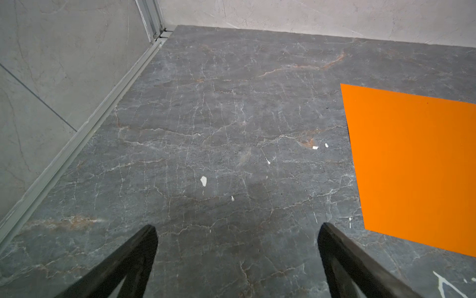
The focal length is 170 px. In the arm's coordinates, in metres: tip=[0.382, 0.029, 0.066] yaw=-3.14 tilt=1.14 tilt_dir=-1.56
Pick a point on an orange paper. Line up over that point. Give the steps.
Orange paper: pixel (412, 133)
Going straight down, the gripper lands at: (237, 251)
Gap right in the image ≈ 0.215 m
Gap up in the image ≈ 0.112 m
Image right, in the arm's axes = (cos(yaw), sin(yaw)) = (cos(-3.14), sin(-3.14)) = (-1.000, -0.002)
Image up, in the arm's axes = (-sin(yaw), cos(yaw)) = (0.002, -1.000)
Move = gap right * image right + gap up * image up = 0.215 * (-1.000, -0.002) + 0.112 * (0.002, -1.000) = (-0.215, -0.112) m
Target = tip + move = (0.382, 0.029) + (-0.215, -0.112) = (0.167, -0.083) m
Length of the move = sqrt((-0.215)^2 + (-0.112)^2) = 0.242 m
Lined up before moving (within 0.02 m)? 0.242 >= 0.02, so no
